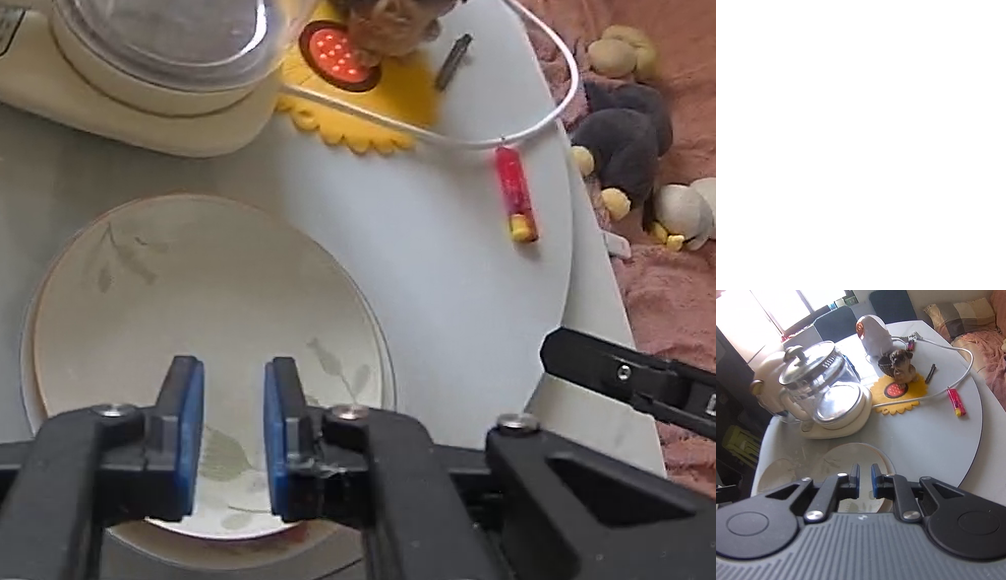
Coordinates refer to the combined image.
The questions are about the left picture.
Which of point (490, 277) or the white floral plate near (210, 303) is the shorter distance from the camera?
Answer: white floral plate near (210, 303)
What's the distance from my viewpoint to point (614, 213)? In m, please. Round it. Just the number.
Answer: 1.29
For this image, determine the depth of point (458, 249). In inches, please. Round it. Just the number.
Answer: 21
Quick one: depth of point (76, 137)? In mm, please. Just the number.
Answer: 431
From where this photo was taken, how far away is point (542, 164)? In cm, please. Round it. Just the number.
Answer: 64
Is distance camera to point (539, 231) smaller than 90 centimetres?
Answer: Yep
